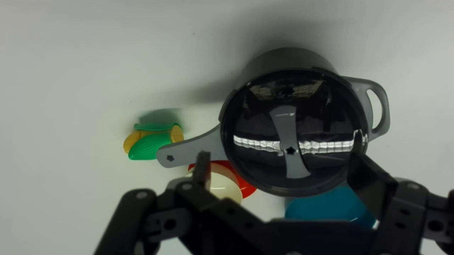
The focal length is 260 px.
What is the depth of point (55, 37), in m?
0.280
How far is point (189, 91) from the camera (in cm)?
29.6
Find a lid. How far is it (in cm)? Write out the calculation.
Position in the image: (293, 118)
Endpoints: (222, 138), (367, 128)
Size in pixels = √((367 − 222)² + (138 − 128)²) = 145 px
Physical size ≈ 11.1 cm
Distance from the camera = focal length × physical size ÷ size in pixels = 260 × 11.1 ÷ 145 = 19.9 cm
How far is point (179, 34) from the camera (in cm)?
26.3
